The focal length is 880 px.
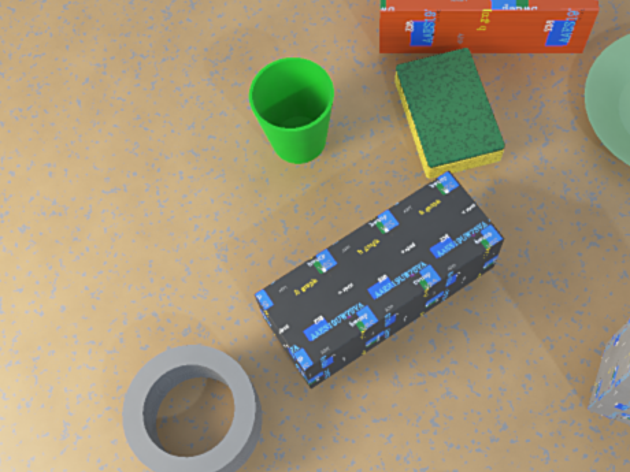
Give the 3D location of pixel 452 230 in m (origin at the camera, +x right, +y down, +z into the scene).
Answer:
(0.116, -0.005, 0.735)

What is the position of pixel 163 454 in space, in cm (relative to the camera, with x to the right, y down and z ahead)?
(-12.2, 17.6, 70.6)

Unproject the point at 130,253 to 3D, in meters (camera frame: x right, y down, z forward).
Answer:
(-0.173, 0.017, 0.825)

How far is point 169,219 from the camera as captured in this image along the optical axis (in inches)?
32.90

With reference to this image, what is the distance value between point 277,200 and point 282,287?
135mm

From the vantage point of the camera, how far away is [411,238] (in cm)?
73.4

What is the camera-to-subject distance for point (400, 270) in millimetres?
725

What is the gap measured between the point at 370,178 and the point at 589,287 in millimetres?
226

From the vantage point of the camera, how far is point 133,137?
87.1 cm

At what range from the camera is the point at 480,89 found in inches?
32.79

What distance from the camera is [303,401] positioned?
763 mm

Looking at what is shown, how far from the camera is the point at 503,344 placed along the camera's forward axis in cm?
77.1

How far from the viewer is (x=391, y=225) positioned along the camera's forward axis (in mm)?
740

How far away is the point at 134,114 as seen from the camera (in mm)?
881
